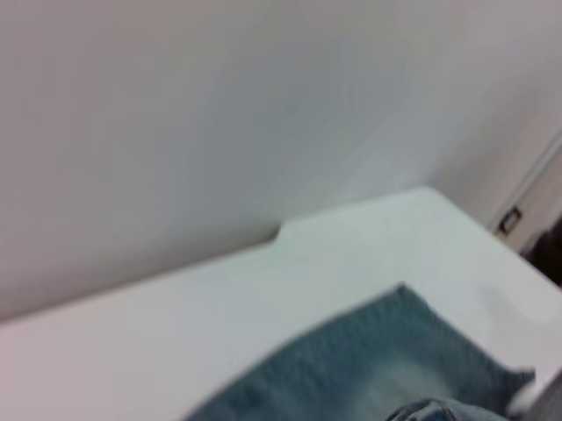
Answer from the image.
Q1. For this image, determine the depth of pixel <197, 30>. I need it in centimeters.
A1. 37.9 cm

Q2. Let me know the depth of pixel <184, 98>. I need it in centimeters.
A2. 41.5 cm

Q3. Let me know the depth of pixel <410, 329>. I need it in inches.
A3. 21.9 in

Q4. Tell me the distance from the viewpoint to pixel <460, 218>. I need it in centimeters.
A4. 82.6 cm

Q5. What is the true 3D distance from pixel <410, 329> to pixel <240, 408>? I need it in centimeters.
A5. 23.2 cm

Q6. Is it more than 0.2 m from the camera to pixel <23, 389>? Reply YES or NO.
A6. YES

